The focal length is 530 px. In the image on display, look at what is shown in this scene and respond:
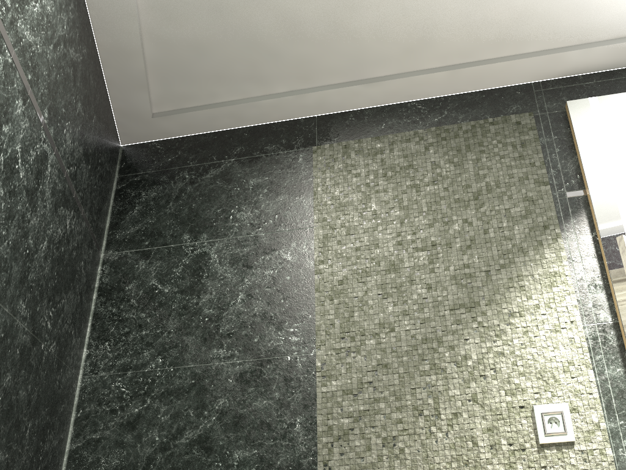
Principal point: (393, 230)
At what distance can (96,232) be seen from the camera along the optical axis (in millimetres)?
2373

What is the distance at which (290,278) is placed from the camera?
90.5 inches

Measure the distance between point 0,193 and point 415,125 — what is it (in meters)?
1.66

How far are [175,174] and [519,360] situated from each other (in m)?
1.83

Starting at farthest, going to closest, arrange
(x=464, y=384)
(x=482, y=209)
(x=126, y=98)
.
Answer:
(x=126, y=98)
(x=482, y=209)
(x=464, y=384)

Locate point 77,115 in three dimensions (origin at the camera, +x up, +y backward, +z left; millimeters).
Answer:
(425, -1964, 1159)

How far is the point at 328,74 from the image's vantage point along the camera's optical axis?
2426 mm

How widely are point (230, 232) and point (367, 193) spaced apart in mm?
656

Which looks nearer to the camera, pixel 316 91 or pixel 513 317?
pixel 513 317

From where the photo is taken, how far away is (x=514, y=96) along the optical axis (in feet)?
8.20

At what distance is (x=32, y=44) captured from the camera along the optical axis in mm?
1486

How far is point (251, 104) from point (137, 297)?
102cm

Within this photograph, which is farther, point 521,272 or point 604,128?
point 604,128

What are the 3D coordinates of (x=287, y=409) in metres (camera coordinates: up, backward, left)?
(-0.69, -2.07, 0.41)

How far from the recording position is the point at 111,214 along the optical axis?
2.59 meters

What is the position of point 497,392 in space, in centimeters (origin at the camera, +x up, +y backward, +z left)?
(-60, -197, -39)

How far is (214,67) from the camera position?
2.34 m

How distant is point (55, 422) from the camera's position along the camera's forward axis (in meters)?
1.97

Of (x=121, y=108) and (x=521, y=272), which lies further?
(x=121, y=108)

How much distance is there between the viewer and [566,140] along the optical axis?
2.36 metres

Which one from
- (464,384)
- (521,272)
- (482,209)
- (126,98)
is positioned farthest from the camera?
(126,98)

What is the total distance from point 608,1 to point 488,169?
816 mm

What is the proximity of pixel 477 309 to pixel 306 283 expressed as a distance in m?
0.73
